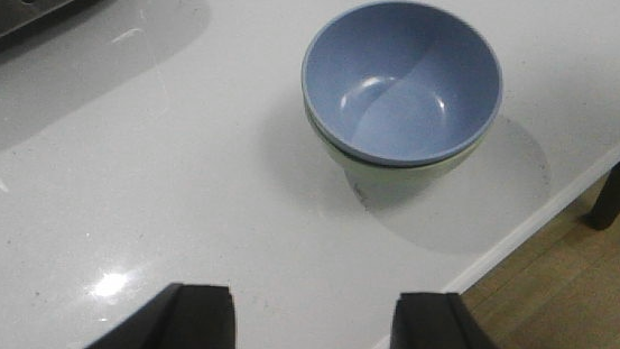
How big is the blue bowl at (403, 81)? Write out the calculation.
Actual size ≈ 13.2 cm
Opposite edges: (302, 84), (501, 84)
Apparent size = 501 − 302 = 199 px
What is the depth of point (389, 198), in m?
0.40
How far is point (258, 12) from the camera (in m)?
0.51
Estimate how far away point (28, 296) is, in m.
0.38
